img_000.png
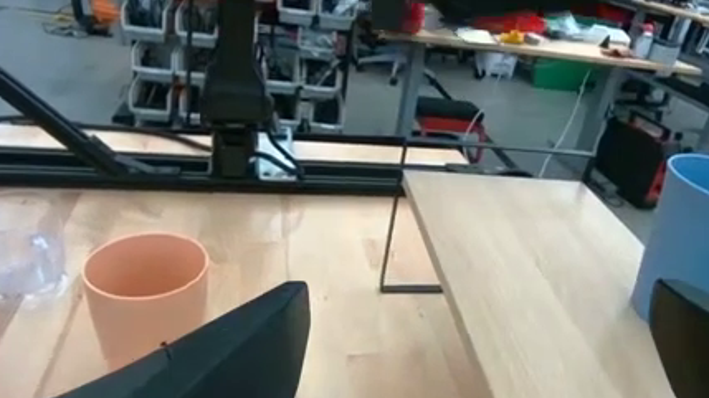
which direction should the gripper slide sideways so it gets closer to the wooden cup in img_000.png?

left

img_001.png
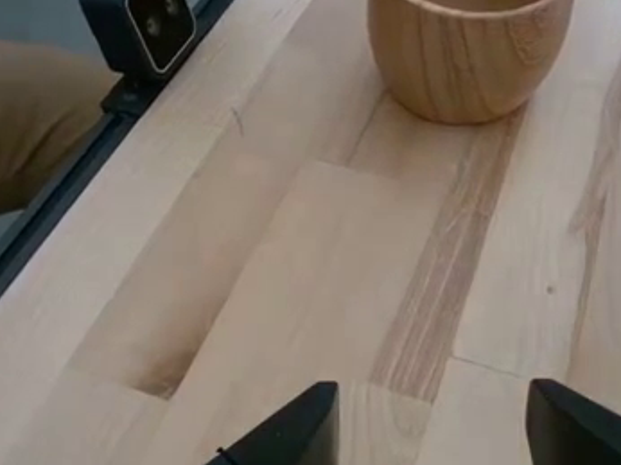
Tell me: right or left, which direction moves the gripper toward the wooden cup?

right

